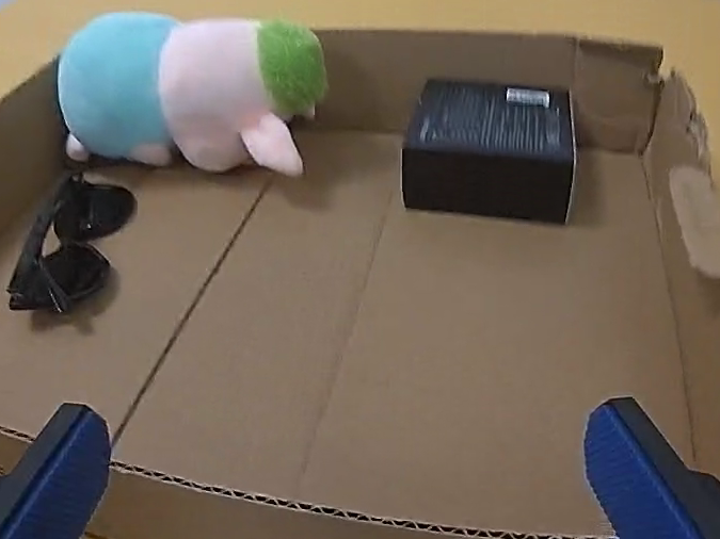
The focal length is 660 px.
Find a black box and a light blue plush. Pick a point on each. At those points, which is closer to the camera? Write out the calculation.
Black box: at (481, 150), depth ≈ 35.7 cm
Light blue plush: at (108, 68), depth ≈ 39.4 cm
Compare the depths: 35.7 < 39.4
Closer to the camera: black box
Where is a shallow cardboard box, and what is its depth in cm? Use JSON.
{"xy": [345, 395], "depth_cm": 28.9}
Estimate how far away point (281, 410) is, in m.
0.284
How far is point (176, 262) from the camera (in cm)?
37.0
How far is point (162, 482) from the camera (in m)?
0.165
